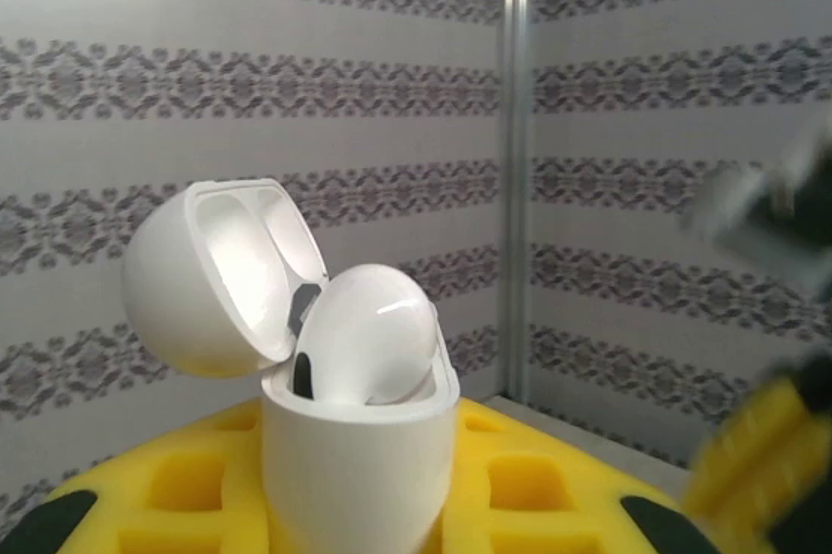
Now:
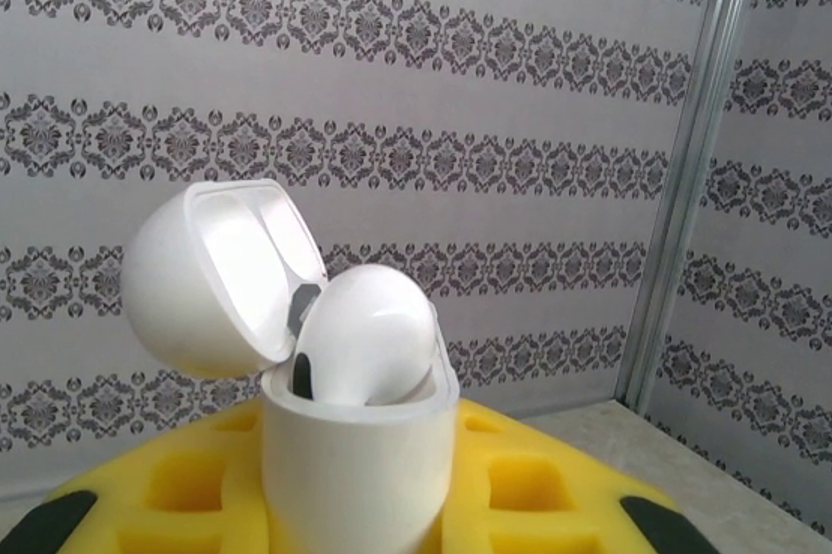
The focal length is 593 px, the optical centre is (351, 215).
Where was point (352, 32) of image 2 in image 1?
[175, 92]
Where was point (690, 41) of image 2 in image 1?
[492, 57]
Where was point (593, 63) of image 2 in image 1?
[413, 89]
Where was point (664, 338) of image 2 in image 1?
[529, 327]
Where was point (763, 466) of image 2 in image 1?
[631, 422]
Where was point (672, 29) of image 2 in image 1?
[475, 49]
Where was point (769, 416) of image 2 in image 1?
[625, 376]
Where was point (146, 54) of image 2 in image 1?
out of view
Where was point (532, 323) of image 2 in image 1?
hidden
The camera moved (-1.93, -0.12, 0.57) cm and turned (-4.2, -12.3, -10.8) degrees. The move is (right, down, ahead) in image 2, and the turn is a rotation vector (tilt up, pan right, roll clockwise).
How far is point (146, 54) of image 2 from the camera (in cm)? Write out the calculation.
In image 1: out of view, so can't triangulate
Depth by eye ≈ 52.7 cm
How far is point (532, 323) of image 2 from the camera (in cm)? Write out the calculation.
In image 1: hidden, so can't triangulate
Depth by eye ≈ 81.4 cm
